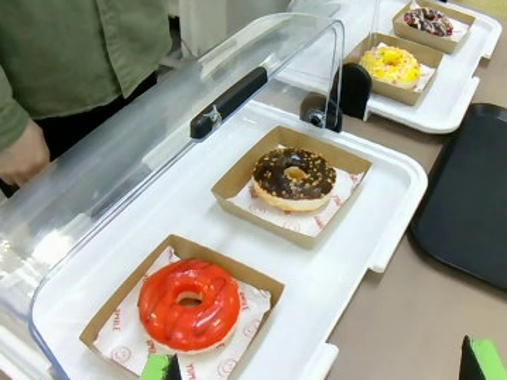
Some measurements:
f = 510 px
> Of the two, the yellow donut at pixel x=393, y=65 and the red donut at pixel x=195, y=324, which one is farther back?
the yellow donut
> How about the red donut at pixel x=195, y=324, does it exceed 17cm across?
nope
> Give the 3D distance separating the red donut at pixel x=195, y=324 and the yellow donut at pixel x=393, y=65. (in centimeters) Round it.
52cm
